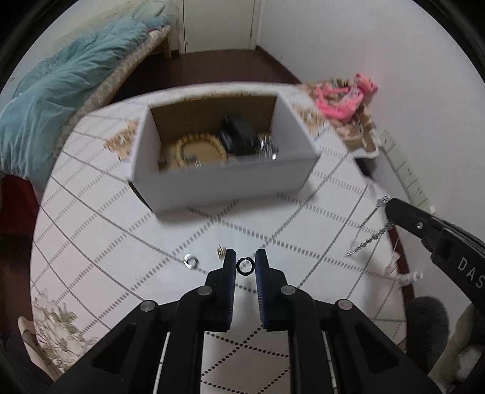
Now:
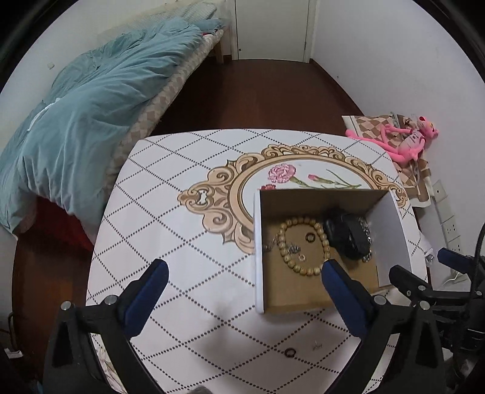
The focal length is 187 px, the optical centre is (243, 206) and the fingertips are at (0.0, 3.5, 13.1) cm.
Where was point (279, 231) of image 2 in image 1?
[176, 147]
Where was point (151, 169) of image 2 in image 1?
[88, 132]
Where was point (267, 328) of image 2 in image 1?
[166, 234]
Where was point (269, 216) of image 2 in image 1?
[168, 136]
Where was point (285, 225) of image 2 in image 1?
[182, 142]
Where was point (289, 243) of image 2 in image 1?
[187, 156]
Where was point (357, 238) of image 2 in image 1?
[244, 132]
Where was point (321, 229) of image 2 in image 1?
[218, 142]
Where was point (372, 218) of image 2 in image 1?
[274, 128]
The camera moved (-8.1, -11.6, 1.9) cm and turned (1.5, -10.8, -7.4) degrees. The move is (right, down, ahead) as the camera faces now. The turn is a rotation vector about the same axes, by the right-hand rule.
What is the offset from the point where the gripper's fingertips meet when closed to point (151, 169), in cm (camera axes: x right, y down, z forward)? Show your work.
Match in image 1: (88, 132)
Lens distortion: too large to triangulate
Estimated depth ≈ 30.4 cm
Right of the camera ≈ -16.8 cm
Down from the camera ≈ -6.6 cm
Offset = (right, down, depth) - fingertips = (-16.8, -6.6, 30.4) - (0.0, 3.5, 13.1) = (-16.8, -10.1, 17.3) cm
Would closing now pinch that exact spot? no
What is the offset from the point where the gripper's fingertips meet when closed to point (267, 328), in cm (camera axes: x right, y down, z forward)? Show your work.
Match in image 1: (166, 234)
Lens distortion: too large to triangulate
Estimated depth ≈ 18.3 cm
Right of the camera ≈ 2.8 cm
Down from the camera ≈ 14.3 cm
Offset = (right, down, depth) - fingertips = (2.8, 14.3, 18.3) - (0.0, 3.5, 13.1) = (2.8, 10.8, 5.2) cm
Would closing now pinch that exact spot? no
